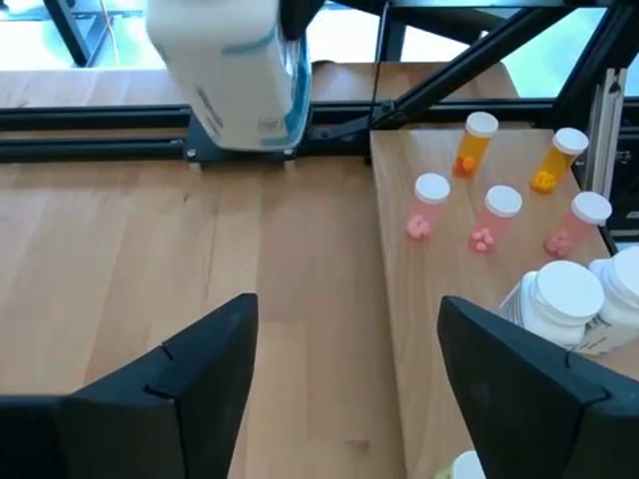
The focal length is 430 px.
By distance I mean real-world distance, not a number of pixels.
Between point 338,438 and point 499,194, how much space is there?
0.229m

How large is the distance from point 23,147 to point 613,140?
62.6 cm

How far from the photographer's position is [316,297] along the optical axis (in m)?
0.402

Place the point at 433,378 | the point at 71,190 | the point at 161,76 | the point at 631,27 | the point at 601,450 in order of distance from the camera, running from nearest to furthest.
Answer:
the point at 601,450
the point at 433,378
the point at 631,27
the point at 71,190
the point at 161,76

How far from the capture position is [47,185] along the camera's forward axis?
46.8cm

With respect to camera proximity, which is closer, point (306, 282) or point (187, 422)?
point (187, 422)

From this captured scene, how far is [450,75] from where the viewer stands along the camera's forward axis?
0.430 metres

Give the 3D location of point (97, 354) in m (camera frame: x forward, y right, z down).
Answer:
(0.362, -0.190, 0.099)

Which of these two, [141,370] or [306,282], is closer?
[141,370]

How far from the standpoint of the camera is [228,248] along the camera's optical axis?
16.76 inches

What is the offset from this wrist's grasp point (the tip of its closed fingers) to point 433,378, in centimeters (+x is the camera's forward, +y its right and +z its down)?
(20.6, 7.5, 8.2)

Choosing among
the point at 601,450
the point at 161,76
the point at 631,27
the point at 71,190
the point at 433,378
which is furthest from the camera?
the point at 161,76

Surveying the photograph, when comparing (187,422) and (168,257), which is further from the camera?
(168,257)

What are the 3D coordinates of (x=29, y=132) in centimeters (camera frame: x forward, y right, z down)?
(51.0, -35.0, -13.0)

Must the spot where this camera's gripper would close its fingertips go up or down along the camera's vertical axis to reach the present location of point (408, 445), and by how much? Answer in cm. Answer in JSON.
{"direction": "down", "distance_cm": 11.8}

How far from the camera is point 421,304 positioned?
34.7cm

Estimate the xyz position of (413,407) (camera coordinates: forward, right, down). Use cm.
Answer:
(30.2, 6.6, 11.8)

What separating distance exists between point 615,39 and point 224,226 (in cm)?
40.0

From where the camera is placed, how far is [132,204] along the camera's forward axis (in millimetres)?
456

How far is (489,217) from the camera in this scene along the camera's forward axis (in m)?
0.344

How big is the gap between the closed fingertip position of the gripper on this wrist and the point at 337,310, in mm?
290

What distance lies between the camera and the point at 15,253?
41.7cm

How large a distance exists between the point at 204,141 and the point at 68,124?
18.0 centimetres

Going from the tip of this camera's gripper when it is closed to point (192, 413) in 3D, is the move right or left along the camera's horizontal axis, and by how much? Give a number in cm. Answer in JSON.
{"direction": "left", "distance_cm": 2.7}

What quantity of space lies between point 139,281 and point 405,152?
0.291m

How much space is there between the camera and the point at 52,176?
0.476 m

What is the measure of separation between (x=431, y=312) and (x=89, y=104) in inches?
19.15
